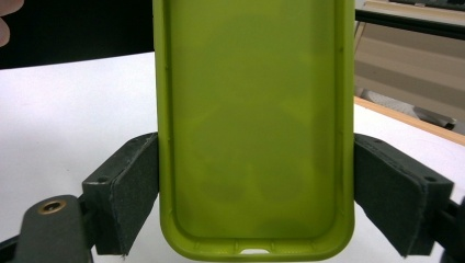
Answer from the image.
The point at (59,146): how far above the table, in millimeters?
0 millimetres
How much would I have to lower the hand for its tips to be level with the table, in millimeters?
86 millimetres
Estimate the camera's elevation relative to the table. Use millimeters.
153 millimetres
